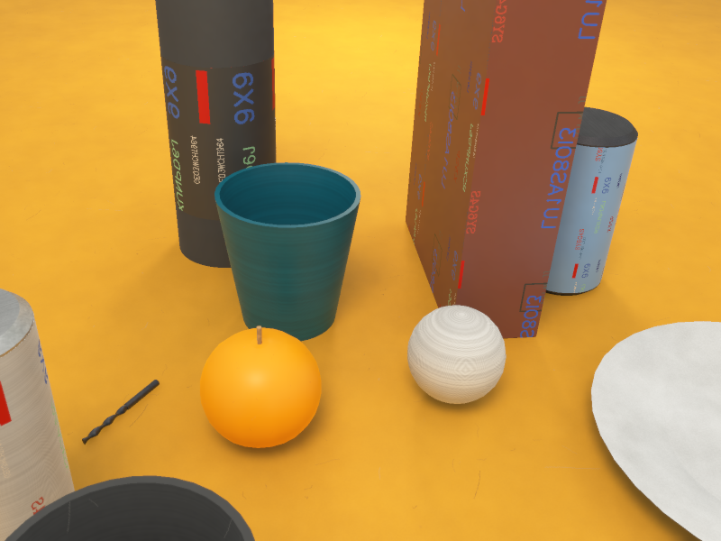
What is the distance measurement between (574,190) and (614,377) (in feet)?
0.42

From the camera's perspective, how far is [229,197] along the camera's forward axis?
476 mm

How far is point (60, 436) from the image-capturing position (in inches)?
12.23

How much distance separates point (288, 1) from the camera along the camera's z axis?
1.29 meters

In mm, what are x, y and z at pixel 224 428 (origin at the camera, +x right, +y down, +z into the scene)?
(-69, 80, 379)

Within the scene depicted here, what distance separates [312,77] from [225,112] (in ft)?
1.55

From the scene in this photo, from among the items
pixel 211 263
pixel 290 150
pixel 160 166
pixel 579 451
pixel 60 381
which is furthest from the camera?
pixel 290 150

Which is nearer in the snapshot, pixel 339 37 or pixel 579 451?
pixel 579 451

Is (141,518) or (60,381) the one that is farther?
(60,381)

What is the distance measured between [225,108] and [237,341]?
17.8 centimetres

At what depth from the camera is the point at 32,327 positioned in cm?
27.7

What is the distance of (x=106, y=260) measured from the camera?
0.56 metres

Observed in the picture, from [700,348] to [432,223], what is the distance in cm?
19.3

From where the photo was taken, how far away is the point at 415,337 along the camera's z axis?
1.397 ft

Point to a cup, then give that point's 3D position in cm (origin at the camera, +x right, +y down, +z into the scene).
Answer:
[288, 258], at (-4.2, -0.7, 43.8)

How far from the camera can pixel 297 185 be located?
19.78 inches

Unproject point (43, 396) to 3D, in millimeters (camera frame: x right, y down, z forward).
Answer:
(-122, 48, 288)

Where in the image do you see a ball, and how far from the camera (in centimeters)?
(456, 354), 40.7 centimeters

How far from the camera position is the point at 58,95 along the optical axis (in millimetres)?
850
